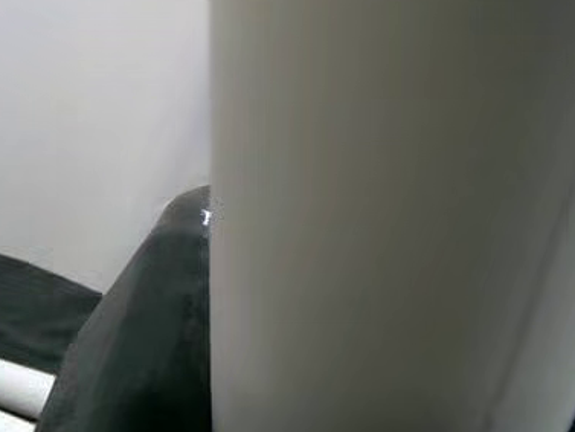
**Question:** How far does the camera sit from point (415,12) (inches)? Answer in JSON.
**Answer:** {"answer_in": 1.9}

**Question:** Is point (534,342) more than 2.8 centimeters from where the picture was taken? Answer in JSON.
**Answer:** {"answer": true}

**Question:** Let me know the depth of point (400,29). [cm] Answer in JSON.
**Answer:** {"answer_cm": 4.8}

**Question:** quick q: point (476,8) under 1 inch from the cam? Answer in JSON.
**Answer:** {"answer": false}

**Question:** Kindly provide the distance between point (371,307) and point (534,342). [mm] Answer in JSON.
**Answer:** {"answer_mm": 17}

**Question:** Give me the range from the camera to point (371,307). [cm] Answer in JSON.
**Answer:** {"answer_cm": 5.9}

